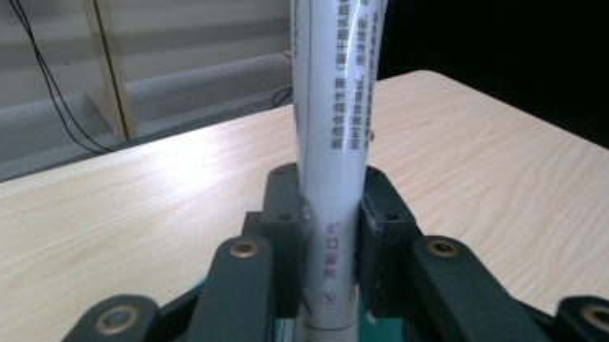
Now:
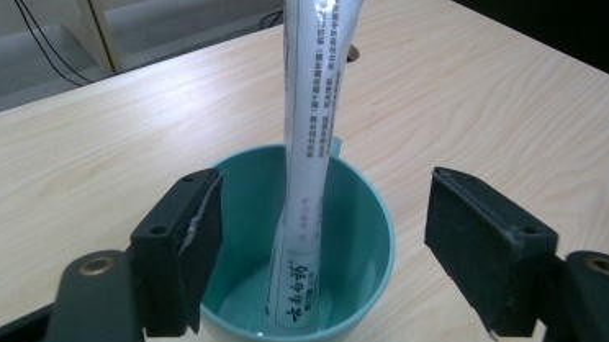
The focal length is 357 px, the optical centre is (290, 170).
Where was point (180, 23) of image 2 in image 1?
[196, 96]
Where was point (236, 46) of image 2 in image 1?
[247, 124]
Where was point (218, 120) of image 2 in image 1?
[223, 202]
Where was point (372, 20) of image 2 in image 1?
[385, 102]
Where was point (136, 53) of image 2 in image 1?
[151, 122]
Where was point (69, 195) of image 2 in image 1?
[44, 287]
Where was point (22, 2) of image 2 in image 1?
[49, 73]
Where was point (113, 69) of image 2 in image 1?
[127, 136]
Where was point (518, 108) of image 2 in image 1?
[549, 199]
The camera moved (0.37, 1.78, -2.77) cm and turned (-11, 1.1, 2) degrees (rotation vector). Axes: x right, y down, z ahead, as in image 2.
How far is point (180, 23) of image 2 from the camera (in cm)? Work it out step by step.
In image 1: (196, 96)
Lens distortion: small
With the camera's turn undone = (196, 96) rotated by (11, -1.1, -2) degrees = (179, 24)
Shift in x = 179 - 180 = -1 px, too small to triangulate
Estimated depth ≈ 174.7 cm
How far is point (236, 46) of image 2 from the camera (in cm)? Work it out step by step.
In image 1: (247, 124)
Lens distortion: small
With the camera's turn undone = (247, 124) rotated by (11, -1.1, -2) degrees = (235, 53)
Shift in y = 53 - 46 = 7 px, too small to triangulate
Estimated depth ≈ 40.8 cm
